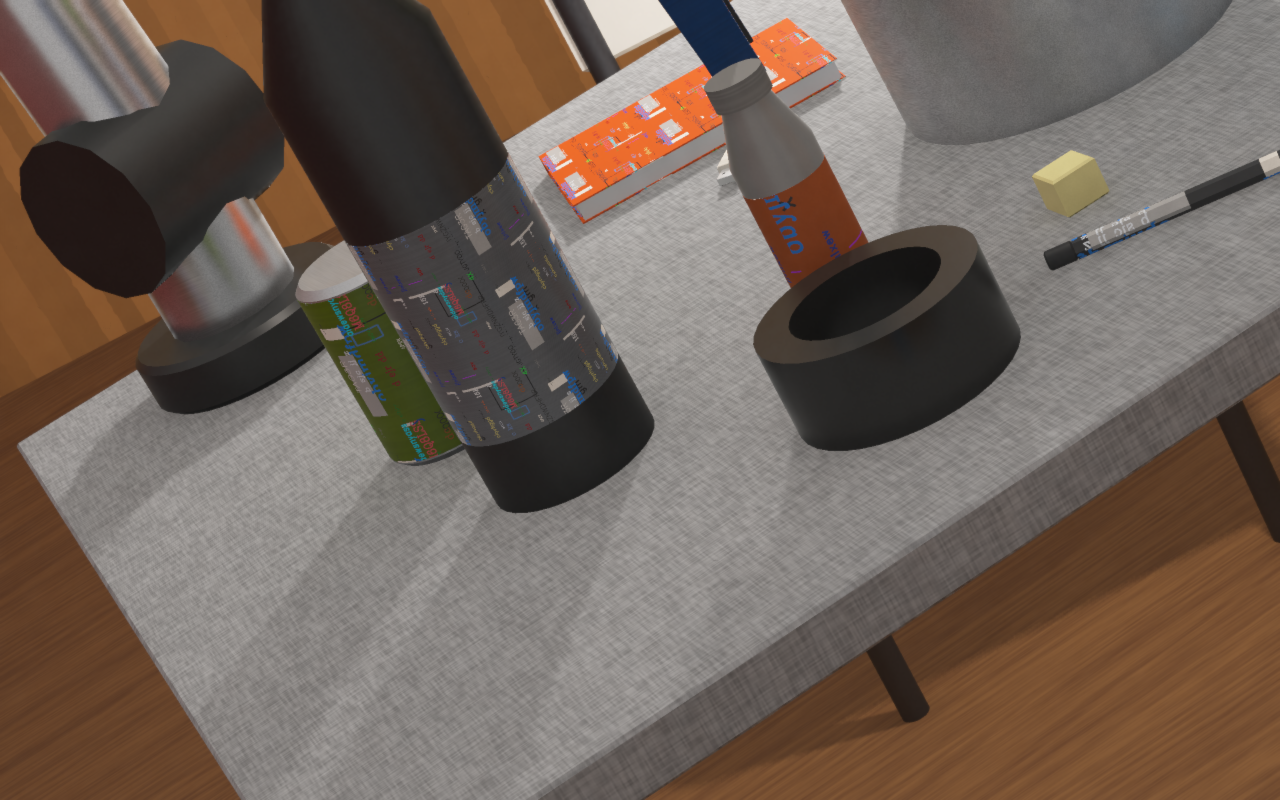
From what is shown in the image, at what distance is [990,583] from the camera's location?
3071 mm

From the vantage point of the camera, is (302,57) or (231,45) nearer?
(302,57)

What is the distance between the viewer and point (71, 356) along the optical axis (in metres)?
5.161

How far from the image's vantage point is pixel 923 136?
1.687 meters

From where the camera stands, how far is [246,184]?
186.2 cm

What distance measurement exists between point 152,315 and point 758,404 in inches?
147.77

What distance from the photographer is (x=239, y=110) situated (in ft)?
6.072

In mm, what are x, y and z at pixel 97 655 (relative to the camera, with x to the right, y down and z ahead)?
(-692, 326, 4005)

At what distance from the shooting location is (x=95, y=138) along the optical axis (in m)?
1.799

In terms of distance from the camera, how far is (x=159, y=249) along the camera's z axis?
1811 millimetres

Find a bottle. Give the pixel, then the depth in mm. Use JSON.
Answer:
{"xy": [782, 173], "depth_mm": 1478}

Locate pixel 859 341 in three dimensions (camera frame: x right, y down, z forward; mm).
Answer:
(96, -26, 1377)

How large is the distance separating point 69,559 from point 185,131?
2.618 metres

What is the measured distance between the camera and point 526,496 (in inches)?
59.33

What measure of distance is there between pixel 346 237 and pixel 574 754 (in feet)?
1.023

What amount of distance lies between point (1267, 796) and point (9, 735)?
6.180ft

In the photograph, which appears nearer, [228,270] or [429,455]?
[429,455]

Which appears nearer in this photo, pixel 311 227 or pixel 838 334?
pixel 838 334
